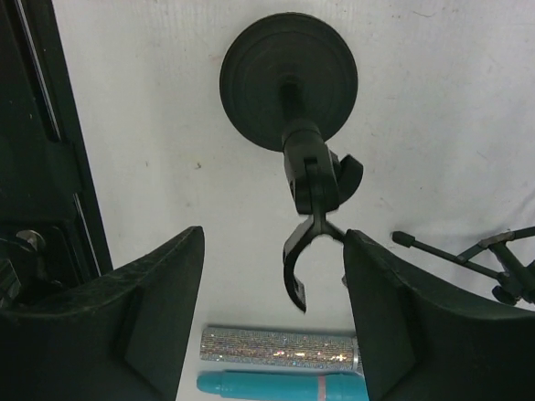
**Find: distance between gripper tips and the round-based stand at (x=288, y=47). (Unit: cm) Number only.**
19.0

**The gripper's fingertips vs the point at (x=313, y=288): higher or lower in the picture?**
higher

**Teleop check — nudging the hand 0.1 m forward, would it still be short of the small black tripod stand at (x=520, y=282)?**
no

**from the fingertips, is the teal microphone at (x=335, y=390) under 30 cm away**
no

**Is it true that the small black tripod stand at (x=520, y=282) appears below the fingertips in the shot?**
yes

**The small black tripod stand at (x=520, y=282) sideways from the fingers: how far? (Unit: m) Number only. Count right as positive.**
+0.218

